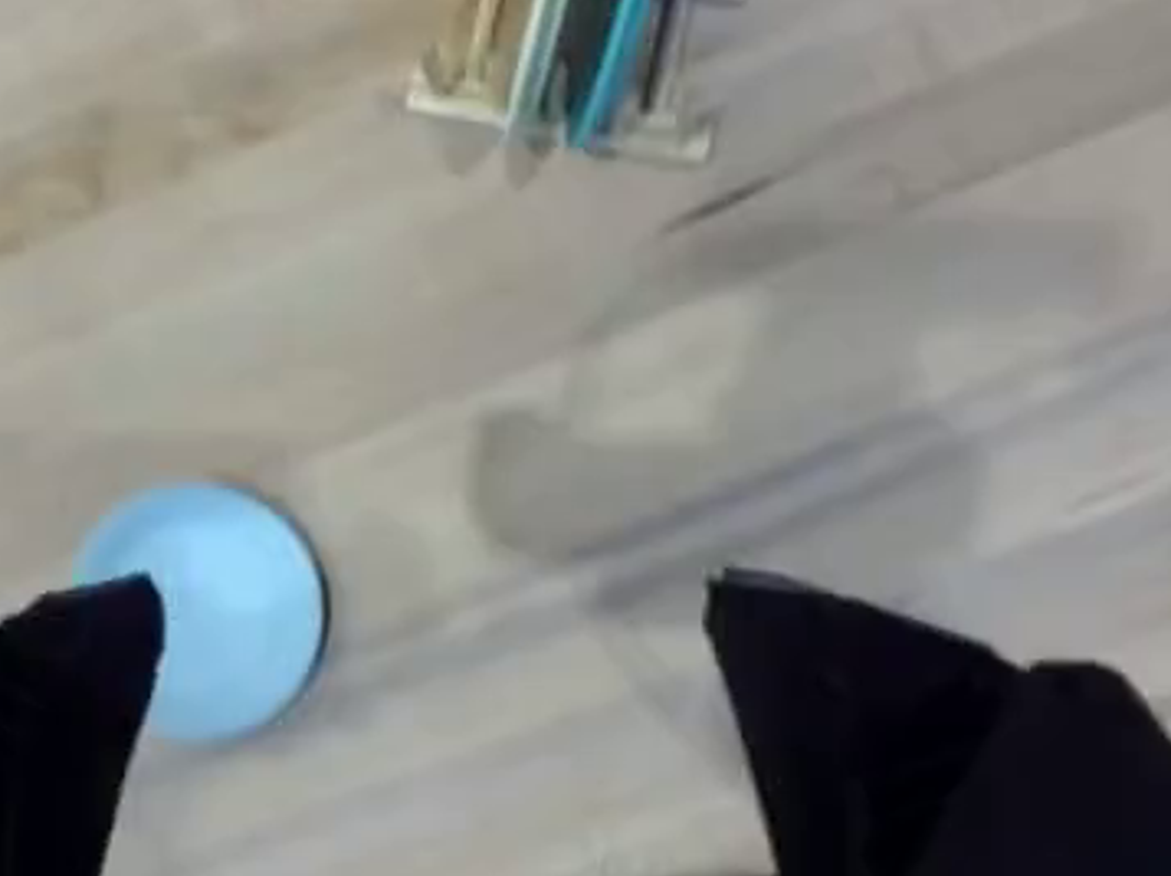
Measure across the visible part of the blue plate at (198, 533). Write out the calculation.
Actual size ≈ 11.4 cm
Edge pixels: (153, 491), (271, 722)
Size in the image = sqrt((271 - 153)^2 + (722 - 491)^2) = 259 px
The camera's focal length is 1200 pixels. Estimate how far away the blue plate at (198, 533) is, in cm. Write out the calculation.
Depth = focal length * actual size / size in the image = 1200 * 11.4 / 259 = 52.8 cm
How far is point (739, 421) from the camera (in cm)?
50.0
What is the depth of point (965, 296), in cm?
48.7
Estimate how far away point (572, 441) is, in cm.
50.9
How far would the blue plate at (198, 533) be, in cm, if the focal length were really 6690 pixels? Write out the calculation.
Depth = focal length * actual size / size in the image = 6690 * 11.4 / 259 = 294.5 cm
